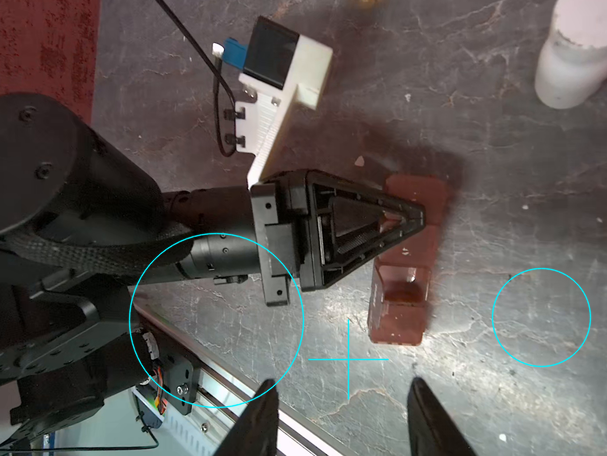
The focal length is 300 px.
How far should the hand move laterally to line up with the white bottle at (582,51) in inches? 4.2 to the right
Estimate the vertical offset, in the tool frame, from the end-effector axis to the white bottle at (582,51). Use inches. 3.7 up
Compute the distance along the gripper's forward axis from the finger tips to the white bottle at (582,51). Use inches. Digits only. 3.2
